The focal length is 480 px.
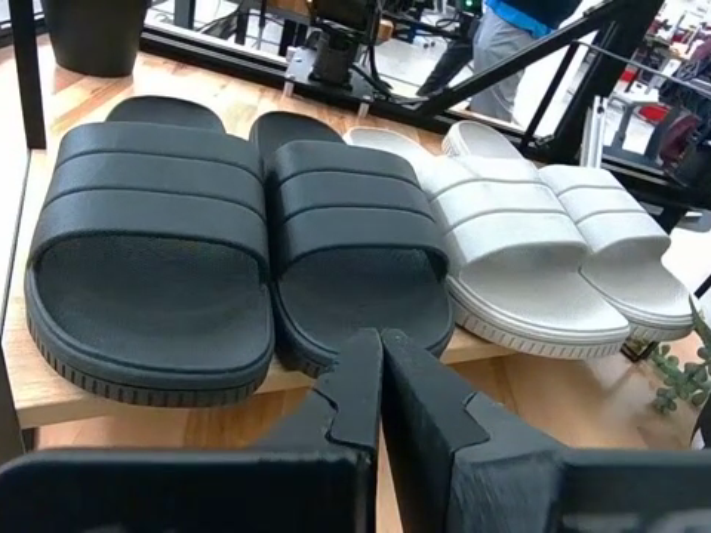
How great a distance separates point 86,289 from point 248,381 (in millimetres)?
70

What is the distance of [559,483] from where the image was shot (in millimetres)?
38

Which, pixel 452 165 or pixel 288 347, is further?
pixel 452 165

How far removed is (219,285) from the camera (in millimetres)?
194

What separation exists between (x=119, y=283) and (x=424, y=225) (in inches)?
5.50

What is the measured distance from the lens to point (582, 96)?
67.8cm

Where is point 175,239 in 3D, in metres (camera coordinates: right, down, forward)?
(-0.068, -0.010, 0.180)

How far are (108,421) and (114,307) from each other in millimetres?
76

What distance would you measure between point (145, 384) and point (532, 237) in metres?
0.205

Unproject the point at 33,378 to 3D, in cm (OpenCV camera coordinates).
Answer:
(-11.7, 4.0, 16.9)

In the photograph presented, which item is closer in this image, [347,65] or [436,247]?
[436,247]

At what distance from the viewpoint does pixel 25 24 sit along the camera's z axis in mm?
270

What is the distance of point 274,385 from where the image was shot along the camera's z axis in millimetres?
204

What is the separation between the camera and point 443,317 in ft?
0.761

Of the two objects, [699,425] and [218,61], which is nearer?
[699,425]

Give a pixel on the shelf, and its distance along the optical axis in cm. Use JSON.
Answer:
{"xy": [46, 388], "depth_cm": 16.7}

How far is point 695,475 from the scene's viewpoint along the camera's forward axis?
0.116ft

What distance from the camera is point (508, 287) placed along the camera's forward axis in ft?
0.859
